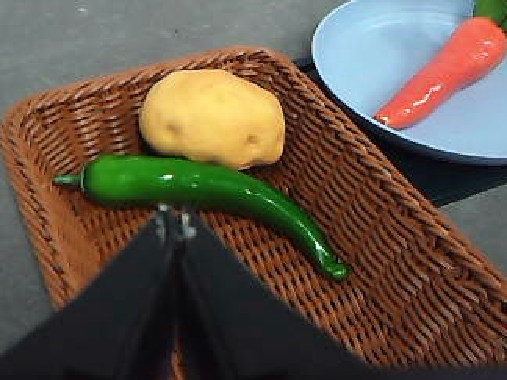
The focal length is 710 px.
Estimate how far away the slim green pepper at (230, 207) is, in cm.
41.3
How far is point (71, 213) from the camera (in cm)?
41.8
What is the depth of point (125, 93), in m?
0.46
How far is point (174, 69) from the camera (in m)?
0.46
